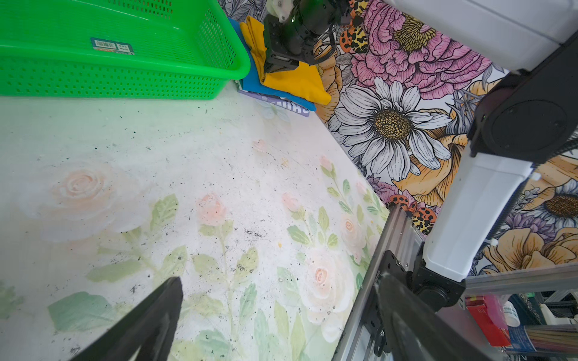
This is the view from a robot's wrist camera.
(1) Out of the spot at [478, 287] and the spot at [515, 11], which one is the farther away?
Solution: spot at [478, 287]
(2) How do the spot at [273, 244] and the spot at [131, 69] compare, which is closer to the camera?
Solution: spot at [131, 69]
(3) Determine the distance from the spot at [97, 268] to the spot at [273, 244]. Report lengths in cm.
Solution: 22.3
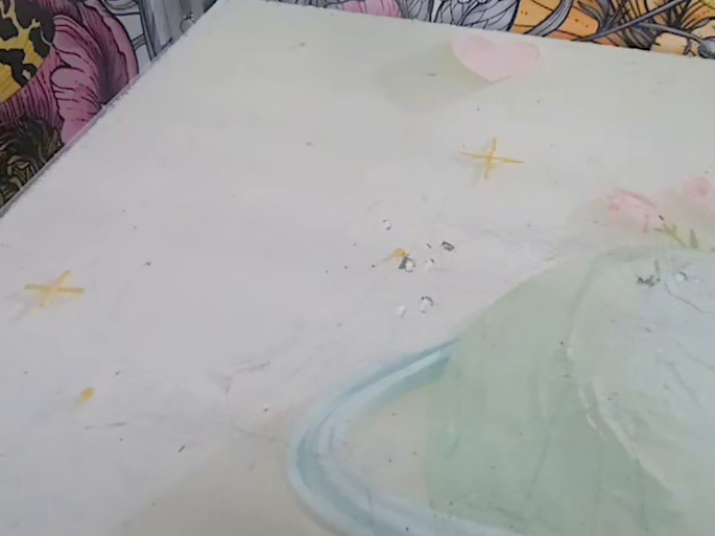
(4) Out of the spot at [599, 461] and the spot at [46, 89], which one is the farther away?
Solution: spot at [46, 89]
(5) How do the spot at [658, 68] and the spot at [135, 459] compare, which is closer to the camera?
Solution: spot at [135, 459]
(6) Determine the distance from the spot at [135, 459] to the spot at [46, 89]. Report lengths in cm.
Solution: 25.1
